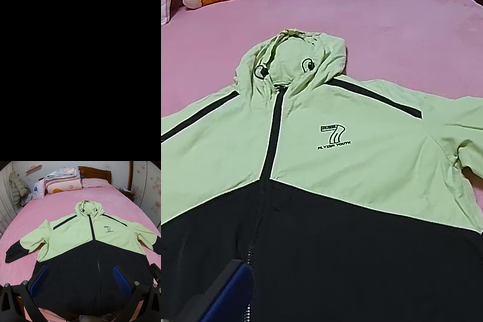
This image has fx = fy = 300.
I'd like the distance from the camera to the jacket at (375, 172).
Answer: Depth: 396 millimeters.
Tell me the distance from the viewpoint to the point at (445, 175).
Answer: 368 millimeters, roughly.
The point at (413, 172) vs the point at (409, 302), which is nearer the lens?
Answer: The point at (409, 302) sits closer.
camera to the point at (183, 140) distance pls
Answer: Its depth is about 506 millimeters.
